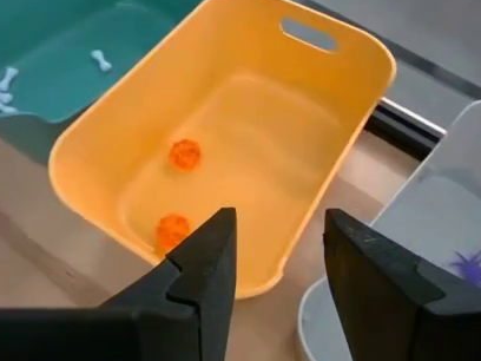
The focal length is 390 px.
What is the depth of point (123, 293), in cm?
6.3
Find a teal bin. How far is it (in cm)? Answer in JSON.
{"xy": [38, 8], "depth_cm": 33.5}
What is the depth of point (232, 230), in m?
0.090
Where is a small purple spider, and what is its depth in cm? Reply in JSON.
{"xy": [475, 273], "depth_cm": 25.7}
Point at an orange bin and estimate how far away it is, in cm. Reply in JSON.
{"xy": [237, 89], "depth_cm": 32.9}
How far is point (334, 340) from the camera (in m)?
0.236
